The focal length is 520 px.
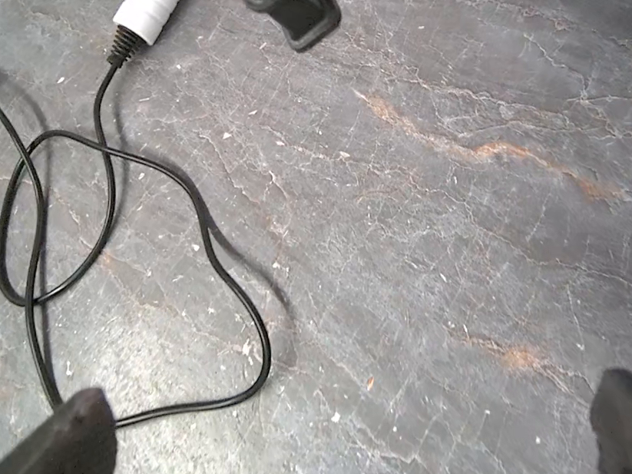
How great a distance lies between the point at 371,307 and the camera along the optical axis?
1.024ft

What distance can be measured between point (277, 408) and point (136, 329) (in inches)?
4.13

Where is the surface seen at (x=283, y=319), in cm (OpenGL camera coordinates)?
(-1.8, -4.3, -32.5)

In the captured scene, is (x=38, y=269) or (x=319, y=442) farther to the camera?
(x=38, y=269)

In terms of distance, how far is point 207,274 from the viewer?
0.345m

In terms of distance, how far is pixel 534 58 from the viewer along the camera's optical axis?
1.052 feet

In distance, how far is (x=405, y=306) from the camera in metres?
0.307

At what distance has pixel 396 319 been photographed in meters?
0.307

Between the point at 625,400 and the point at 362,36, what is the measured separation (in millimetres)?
312

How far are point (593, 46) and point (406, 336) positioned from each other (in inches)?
8.29

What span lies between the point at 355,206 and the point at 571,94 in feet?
0.501

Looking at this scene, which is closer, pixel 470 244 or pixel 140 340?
pixel 470 244

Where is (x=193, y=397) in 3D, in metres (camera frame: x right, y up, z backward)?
(-0.071, -0.084, -0.328)

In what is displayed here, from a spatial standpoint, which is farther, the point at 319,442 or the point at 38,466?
the point at 319,442

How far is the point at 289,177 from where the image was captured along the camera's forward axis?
1.139ft

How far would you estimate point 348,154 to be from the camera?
34.0 centimetres

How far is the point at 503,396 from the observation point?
11.14 inches

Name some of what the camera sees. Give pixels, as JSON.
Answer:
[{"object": "hanging plug", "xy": [292, 4]}]
